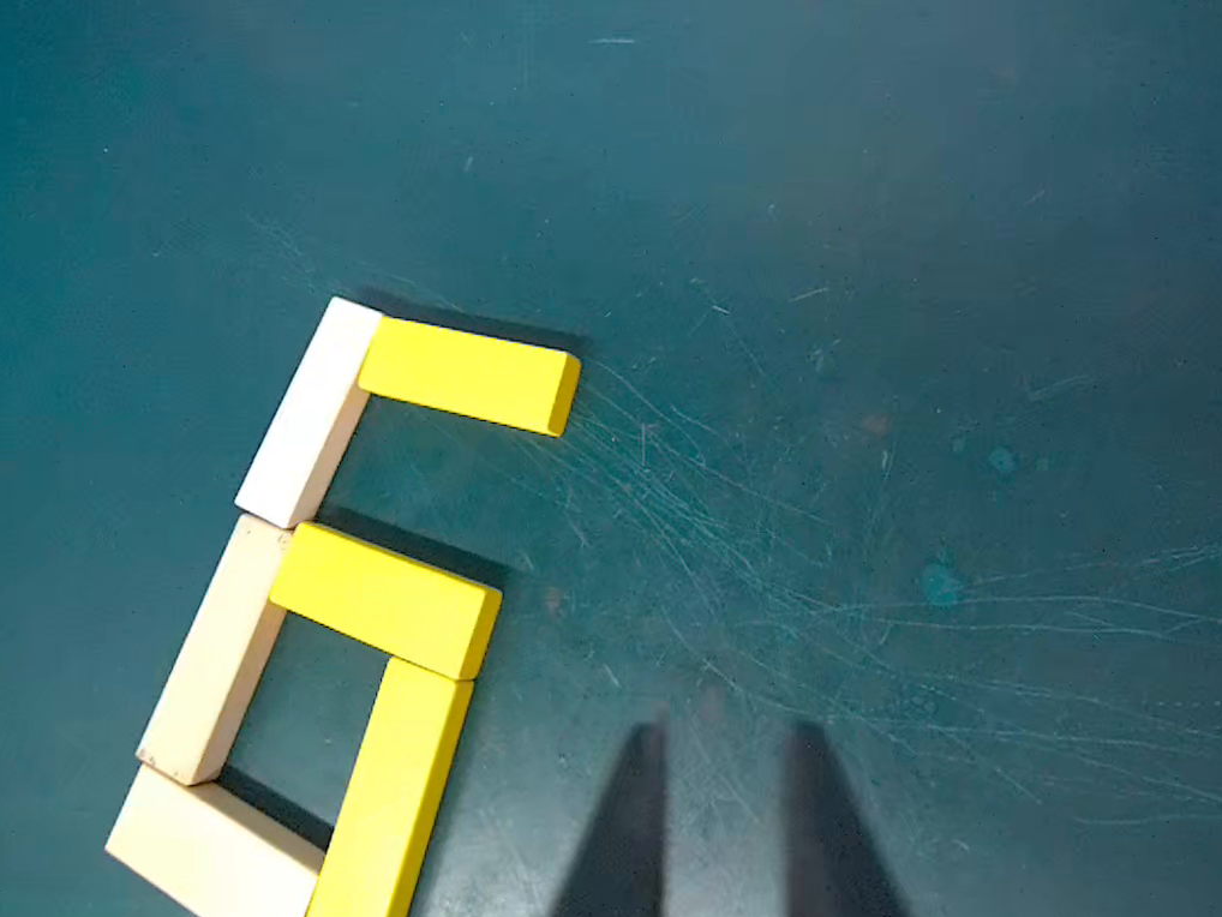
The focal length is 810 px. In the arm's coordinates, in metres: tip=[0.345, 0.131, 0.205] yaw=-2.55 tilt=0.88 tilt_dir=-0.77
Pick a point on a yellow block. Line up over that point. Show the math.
Yellow block: pixel (504, 382)
Going straight down, the gripper lands at: (848, 736)
Offset right in the image ≈ -0.129 m
Offset up in the image ≈ 0.120 m
Image right, in the arm's axes = (cos(yaw), sin(yaw)) = (cos(-2.55), sin(-2.55)) = (-0.830, -0.558)
Image up, in the arm's axes = (-sin(yaw), cos(yaw)) = (0.558, -0.830)
Move = offset right × image right + offset up × image up = -0.129 × (-0.830, -0.558) + 0.120 × (0.558, -0.830) = (0.174, -0.028) m
Goal = tip + move = (0.345, 0.131) + (0.174, -0.028) = (0.519, 0.103) m
Distance to move = √(0.174² + (-0.028)²) = 0.176 m
Lined up before moving (within 0.02 m)? 0.176 ≥ 0.02, so no
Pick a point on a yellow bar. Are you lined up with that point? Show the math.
Yellow bar: pixel (391, 601)
Going straight down, the gripper lands at: (848, 736)
Offset right in the image ≈ -0.170 m
Offset up in the image ≈ 0.042 m
Image right, in the arm's axes = (cos(yaw), sin(yaw)) = (cos(-2.55), sin(-2.55)) = (-0.830, -0.558)
Image up, in the arm's axes = (-sin(yaw), cos(yaw)) = (0.558, -0.830)
Move = offset right × image right + offset up × image up = -0.170 × (-0.830, -0.558) + 0.042 × (0.558, -0.830) = (0.165, 0.060) m
Goal = tip + move = (0.345, 0.131) + (0.165, 0.060) = (0.510, 0.191) m
Distance to move = √(0.165² + 0.060²) = 0.176 m
Lined up (within 0.02 m)? 0.176 ≥ 0.02, so no
